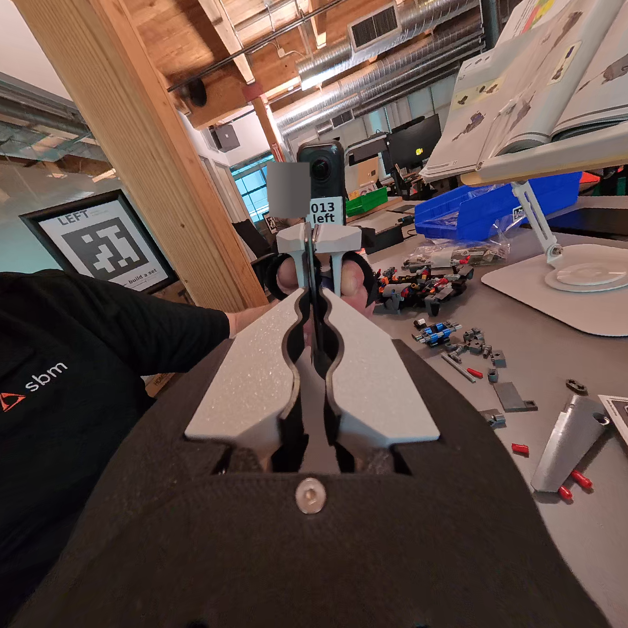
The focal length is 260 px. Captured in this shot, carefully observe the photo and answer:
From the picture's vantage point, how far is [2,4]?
1.894 metres

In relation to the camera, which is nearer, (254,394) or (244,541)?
(244,541)

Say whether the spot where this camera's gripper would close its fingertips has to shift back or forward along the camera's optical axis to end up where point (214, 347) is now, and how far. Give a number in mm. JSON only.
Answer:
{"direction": "forward", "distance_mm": 300}

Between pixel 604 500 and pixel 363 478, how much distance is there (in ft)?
0.698

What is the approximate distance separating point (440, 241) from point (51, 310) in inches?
27.64

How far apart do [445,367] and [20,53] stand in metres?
3.430

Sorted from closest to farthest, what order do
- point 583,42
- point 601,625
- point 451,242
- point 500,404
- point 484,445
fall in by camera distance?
point 601,625
point 484,445
point 500,404
point 583,42
point 451,242

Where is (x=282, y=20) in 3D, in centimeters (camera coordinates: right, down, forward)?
(-45.3, -420.5, 377.8)

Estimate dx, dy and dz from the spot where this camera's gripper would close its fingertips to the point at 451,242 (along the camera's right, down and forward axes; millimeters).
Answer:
(309, -146, 442)

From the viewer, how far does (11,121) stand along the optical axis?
248.8cm

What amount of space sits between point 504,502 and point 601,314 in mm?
356

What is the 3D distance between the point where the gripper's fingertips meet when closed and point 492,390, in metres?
0.218

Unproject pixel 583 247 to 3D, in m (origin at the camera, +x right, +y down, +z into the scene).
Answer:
(0.421, -0.104, 0.412)

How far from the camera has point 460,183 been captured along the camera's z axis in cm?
360.5

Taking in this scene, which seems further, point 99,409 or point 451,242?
point 451,242

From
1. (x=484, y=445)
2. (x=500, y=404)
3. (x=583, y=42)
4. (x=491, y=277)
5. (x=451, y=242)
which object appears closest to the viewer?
(x=484, y=445)

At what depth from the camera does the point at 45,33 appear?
59.2 centimetres

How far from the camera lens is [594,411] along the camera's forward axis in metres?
0.193

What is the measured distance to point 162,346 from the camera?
1.308ft

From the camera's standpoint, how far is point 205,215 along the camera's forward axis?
29.24 inches

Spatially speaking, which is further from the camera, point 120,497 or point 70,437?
point 70,437

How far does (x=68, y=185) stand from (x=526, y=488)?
4337mm

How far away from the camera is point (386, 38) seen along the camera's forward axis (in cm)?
367.5

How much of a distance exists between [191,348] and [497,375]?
415 millimetres

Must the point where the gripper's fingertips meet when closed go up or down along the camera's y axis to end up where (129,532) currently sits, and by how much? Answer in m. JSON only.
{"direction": "down", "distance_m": 0.052}

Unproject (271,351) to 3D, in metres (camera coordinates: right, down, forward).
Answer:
(-0.014, 0.012, 0.089)

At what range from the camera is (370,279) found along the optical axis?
209 mm
